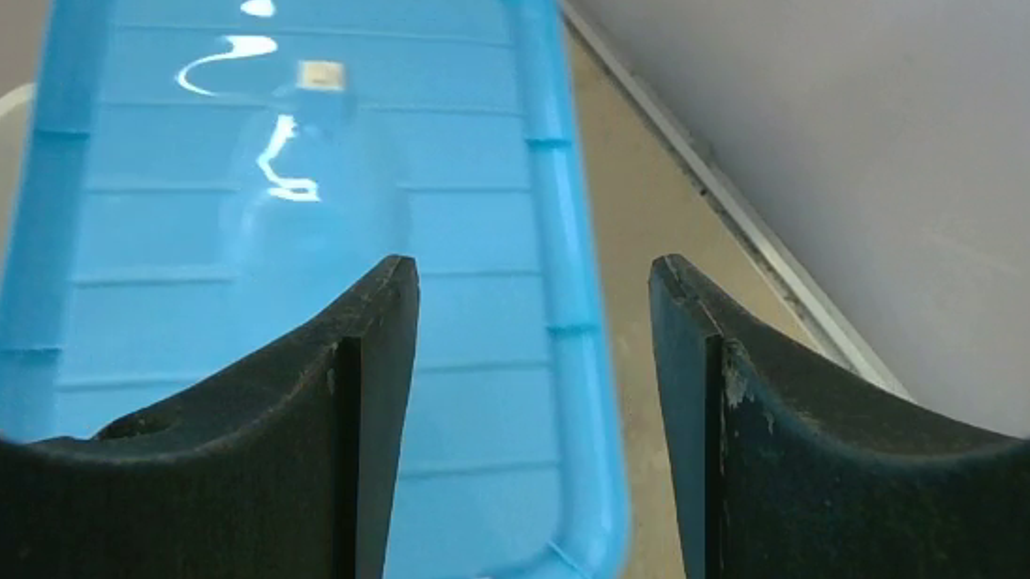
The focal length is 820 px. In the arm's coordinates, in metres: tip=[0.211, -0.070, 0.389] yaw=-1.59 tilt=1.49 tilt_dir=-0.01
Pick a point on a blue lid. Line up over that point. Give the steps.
Blue lid: at (307, 121)
Spot straight below the gripper: (607, 510)
Error right in the picture ≈ -0.122 m
Error up in the picture ≈ 0.157 m
Picture right, in the arm's axes = (cos(yaw), sin(yaw)) = (cos(-1.59), sin(-1.59)) = (-0.019, -1.000)
Picture up, in the arm's axes = (-sin(yaw), cos(yaw)) = (1.000, -0.019)
Move = error right · picture right + error up · picture up = -0.122 · (-0.019, -1.000) + 0.157 · (1.000, -0.019) = (0.159, 0.119) m
Goal = tip + move = (0.211, -0.070) + (0.159, 0.119) = (0.370, 0.049) m
Length of the move = √(0.159² + 0.119²) = 0.199 m
Already lined up (within 0.02 m)? 0.199 ≥ 0.02, so no
